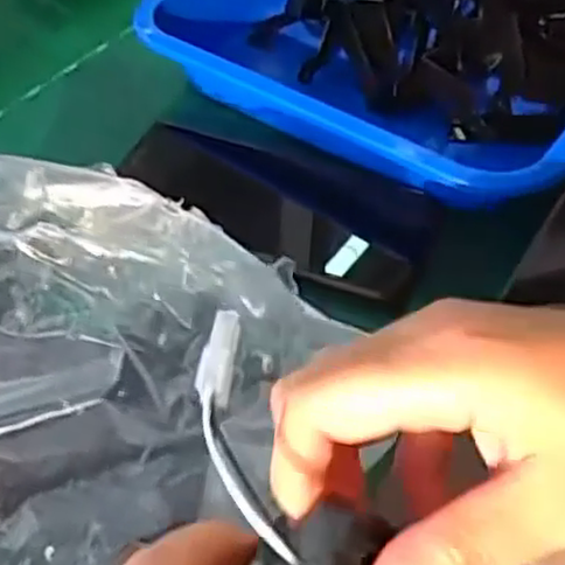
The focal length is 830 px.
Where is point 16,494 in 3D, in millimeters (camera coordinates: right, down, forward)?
(-85, 67, 268)

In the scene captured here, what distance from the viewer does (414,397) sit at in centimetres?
21.9

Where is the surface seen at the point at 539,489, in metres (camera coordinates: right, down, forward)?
(0.066, 0.053, 0.215)

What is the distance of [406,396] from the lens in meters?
0.220

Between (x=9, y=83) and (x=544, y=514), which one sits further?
(x=9, y=83)

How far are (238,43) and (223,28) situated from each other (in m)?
0.014

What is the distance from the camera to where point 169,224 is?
1.294ft

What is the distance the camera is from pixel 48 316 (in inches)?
10.24

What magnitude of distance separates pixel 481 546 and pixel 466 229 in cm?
24.0

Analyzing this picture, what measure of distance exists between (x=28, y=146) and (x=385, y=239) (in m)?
0.290

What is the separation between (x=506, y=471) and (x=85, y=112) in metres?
0.448

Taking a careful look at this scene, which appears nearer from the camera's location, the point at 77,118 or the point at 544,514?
the point at 544,514

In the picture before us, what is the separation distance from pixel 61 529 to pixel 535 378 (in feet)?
0.573

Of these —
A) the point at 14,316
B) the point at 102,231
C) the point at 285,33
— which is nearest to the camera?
the point at 14,316

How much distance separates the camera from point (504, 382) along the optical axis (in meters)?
0.216

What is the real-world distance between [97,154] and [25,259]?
0.350 m

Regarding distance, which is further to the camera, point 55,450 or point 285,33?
point 285,33

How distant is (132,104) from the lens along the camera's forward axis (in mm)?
585

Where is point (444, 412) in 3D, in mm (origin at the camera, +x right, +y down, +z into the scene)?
(42, 34, 219)

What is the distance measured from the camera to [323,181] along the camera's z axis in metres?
0.450

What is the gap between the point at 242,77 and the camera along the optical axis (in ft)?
1.421

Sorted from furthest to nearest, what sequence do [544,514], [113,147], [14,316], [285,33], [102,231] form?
[113,147], [285,33], [102,231], [14,316], [544,514]

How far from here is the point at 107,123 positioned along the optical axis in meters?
0.594
